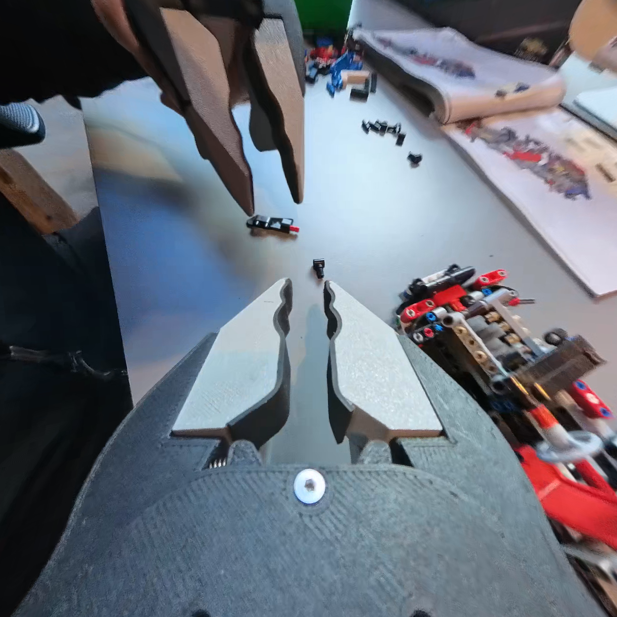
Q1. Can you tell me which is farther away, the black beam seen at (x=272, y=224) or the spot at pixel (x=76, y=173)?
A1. spot at pixel (x=76, y=173)

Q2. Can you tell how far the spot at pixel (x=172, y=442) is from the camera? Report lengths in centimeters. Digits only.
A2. 6.1

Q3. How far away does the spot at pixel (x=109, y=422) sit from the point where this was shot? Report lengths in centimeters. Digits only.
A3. 20.9

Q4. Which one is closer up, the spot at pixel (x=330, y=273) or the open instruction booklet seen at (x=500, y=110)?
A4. spot at pixel (x=330, y=273)

